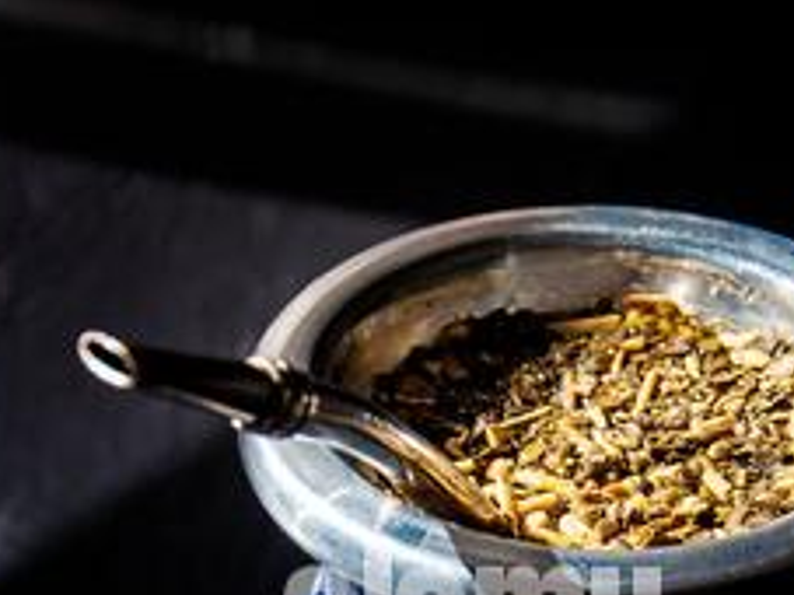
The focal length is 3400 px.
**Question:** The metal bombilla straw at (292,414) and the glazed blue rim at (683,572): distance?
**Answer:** Roughly 49 mm.

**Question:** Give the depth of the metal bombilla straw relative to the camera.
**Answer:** Roughly 390 mm.

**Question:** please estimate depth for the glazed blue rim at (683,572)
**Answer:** Roughly 383 mm.

